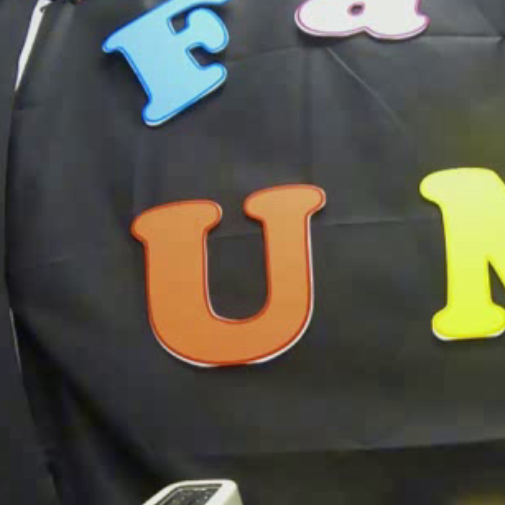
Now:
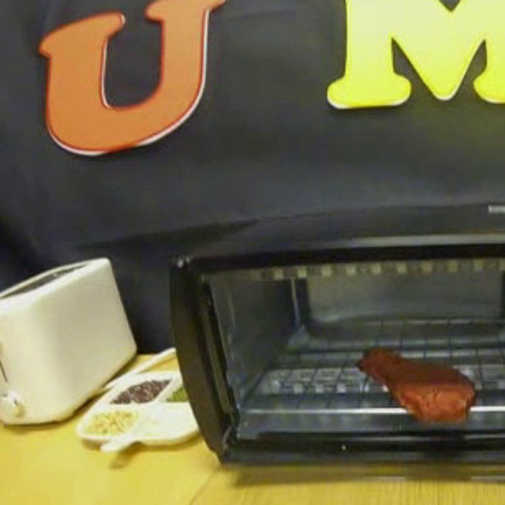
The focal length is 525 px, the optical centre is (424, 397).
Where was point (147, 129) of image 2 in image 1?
[259, 346]
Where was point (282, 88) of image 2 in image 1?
[386, 310]
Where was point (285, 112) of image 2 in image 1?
[391, 338]
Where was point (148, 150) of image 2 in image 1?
[261, 369]
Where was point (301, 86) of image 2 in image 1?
[405, 311]
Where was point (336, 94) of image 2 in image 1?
[440, 325]
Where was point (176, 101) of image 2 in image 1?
[287, 319]
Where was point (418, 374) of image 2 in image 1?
out of view
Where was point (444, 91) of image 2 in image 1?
out of view
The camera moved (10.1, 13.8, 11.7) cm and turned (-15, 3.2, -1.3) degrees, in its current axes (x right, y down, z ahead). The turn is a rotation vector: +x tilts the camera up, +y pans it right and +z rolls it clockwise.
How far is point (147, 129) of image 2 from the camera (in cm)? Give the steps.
Same point in image 1: (259, 346)
Lens distortion: too large to triangulate
Depth by eye ≈ 55.8 cm
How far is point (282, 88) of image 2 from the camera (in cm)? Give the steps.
Same point in image 1: (386, 310)
Lens distortion: too large to triangulate
Depth by eye ≈ 55.9 cm
